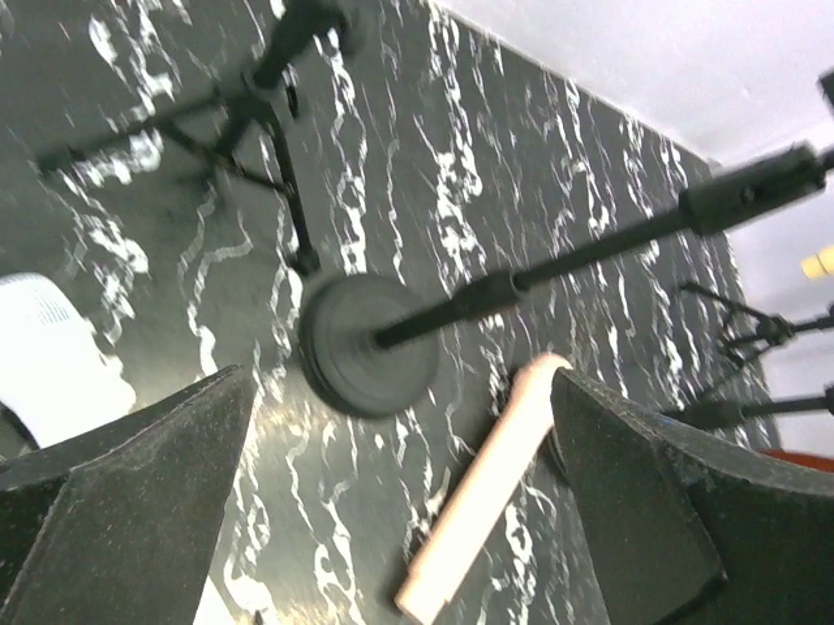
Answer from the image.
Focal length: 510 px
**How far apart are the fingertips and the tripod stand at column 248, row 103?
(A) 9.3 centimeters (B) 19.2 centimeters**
(B)

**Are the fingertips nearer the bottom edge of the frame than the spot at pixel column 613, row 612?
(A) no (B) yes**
(A)

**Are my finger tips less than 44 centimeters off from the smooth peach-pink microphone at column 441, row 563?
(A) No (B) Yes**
(B)

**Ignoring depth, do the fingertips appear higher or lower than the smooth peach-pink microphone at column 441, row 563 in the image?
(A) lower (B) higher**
(B)

